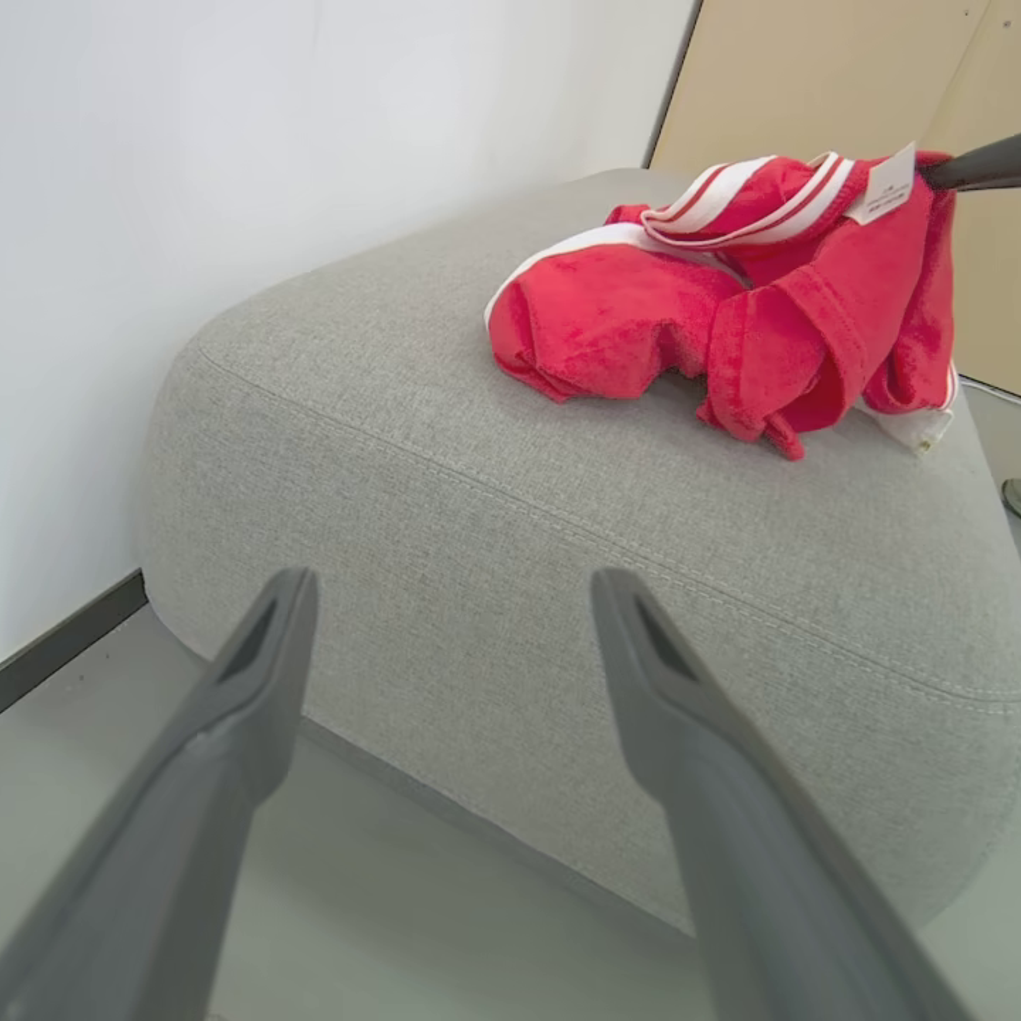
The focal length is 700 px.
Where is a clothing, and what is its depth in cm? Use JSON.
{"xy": [738, 299], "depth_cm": 33.7}
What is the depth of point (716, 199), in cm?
35.0
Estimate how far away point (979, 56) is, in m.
1.249
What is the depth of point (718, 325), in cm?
34.0
